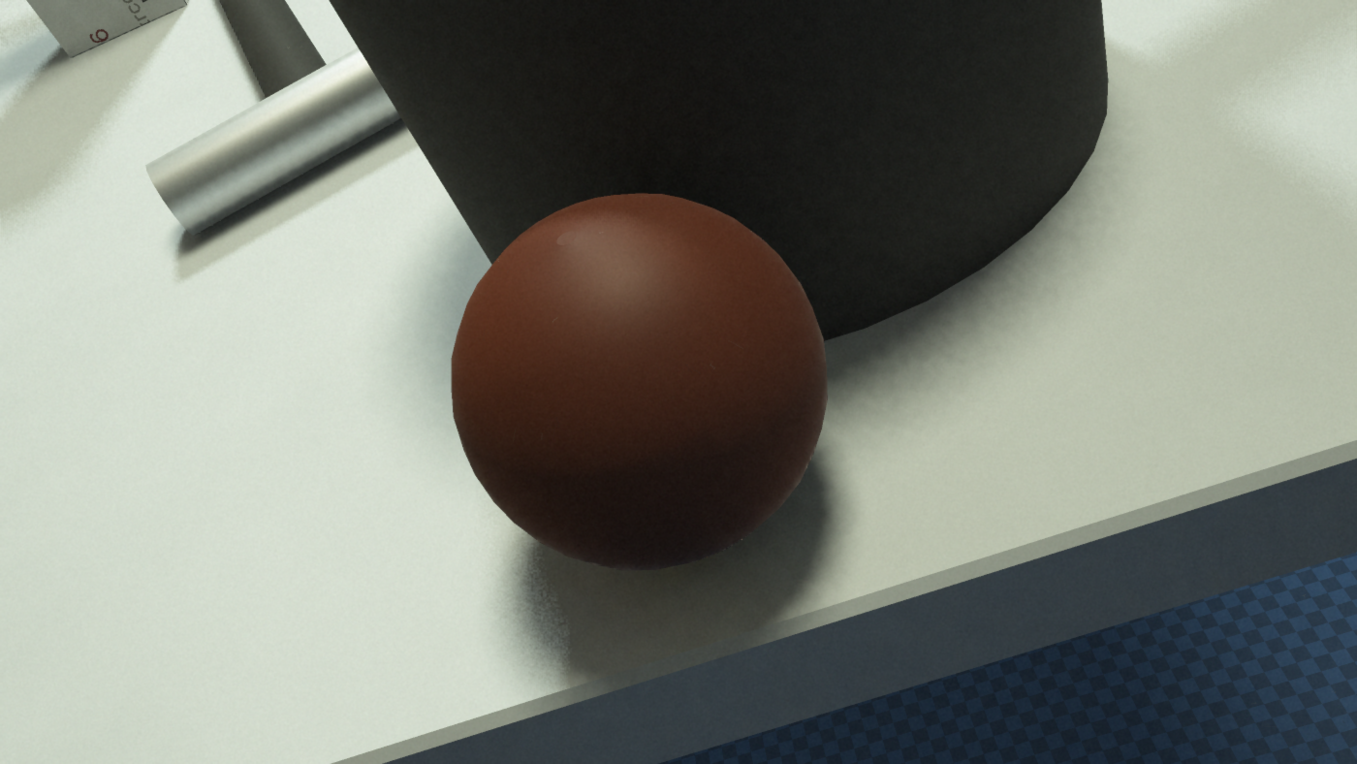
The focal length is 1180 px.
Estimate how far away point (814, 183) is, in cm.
22.6
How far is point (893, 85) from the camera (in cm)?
21.7
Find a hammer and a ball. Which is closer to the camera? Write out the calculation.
Hammer: at (275, 126), depth ≈ 38.4 cm
Ball: at (639, 381), depth ≈ 17.8 cm
Depths: 17.8 < 38.4
Closer: ball
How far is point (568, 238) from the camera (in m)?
0.190
